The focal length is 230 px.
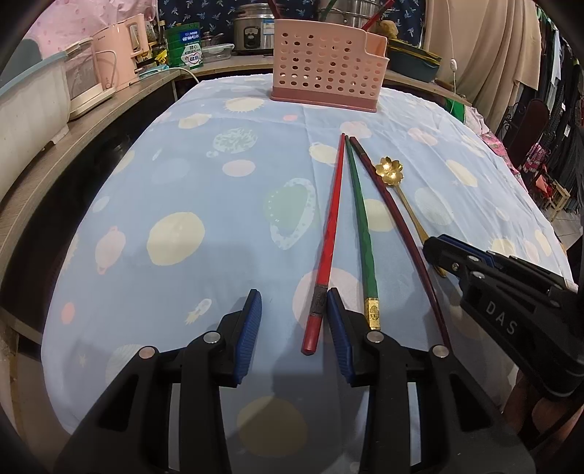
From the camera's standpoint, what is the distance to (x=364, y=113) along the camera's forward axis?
0.992 feet

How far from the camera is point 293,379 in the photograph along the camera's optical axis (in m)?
0.10

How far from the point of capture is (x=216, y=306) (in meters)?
0.12

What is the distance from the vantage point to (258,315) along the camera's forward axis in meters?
0.11

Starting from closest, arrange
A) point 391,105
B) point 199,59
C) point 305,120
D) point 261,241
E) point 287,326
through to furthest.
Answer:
point 287,326 < point 261,241 < point 305,120 < point 391,105 < point 199,59

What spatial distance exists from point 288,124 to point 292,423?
0.29 metres

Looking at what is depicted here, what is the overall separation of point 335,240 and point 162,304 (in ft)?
0.40

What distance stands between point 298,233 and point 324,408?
0.367ft

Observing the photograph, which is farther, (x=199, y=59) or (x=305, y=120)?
(x=199, y=59)

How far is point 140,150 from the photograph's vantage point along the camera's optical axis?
224mm

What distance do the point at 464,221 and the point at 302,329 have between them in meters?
0.18

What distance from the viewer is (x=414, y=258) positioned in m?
0.14

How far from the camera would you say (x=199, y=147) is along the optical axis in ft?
0.72

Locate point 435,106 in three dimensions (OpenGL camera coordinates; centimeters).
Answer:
(40.2, 36.7, -45.8)

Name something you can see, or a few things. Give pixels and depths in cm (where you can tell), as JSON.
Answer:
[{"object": "green chopstick", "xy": [361, 229], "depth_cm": 15.8}, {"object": "dark maroon chopstick", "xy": [397, 222], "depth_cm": 16.5}, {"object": "red chopstick", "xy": [330, 233], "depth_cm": 15.4}, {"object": "rice cooker", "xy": [253, 31]}, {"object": "wooden counter", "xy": [91, 120]}, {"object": "pink perforated utensil holder", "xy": [328, 69], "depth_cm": 27.5}]

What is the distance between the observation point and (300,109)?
28.9cm

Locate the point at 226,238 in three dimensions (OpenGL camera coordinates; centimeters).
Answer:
(-4.5, -0.1, -14.9)

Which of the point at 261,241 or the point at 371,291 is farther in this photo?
the point at 261,241
